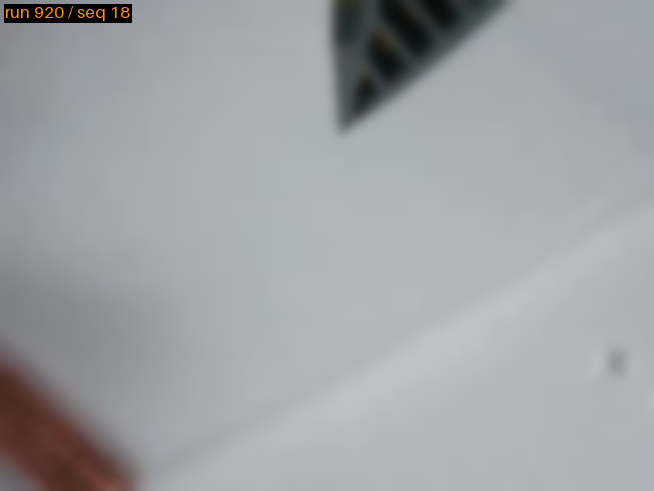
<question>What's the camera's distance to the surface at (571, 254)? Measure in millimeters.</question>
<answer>203</answer>
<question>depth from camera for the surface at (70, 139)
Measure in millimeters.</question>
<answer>186</answer>
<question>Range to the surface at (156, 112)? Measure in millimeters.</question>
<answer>183</answer>
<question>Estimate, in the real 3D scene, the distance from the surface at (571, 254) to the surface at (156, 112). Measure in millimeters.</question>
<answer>160</answer>
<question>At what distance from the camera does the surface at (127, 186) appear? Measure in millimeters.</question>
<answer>192</answer>
